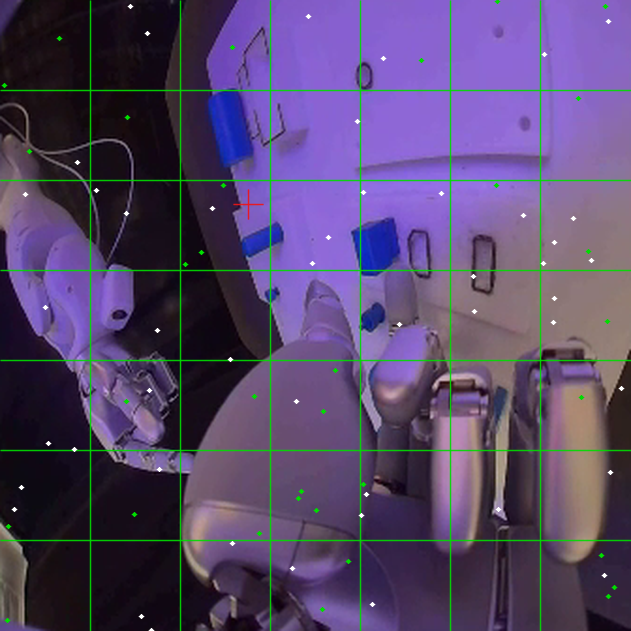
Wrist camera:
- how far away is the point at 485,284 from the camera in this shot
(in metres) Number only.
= 0.112
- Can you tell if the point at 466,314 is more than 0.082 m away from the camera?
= yes
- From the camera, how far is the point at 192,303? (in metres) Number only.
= 0.972
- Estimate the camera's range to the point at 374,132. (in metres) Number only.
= 0.130
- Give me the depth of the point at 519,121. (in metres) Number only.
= 0.071
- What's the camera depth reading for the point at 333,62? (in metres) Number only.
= 0.130
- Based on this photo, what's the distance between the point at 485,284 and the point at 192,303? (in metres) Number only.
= 1.035
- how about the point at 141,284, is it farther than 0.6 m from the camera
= yes
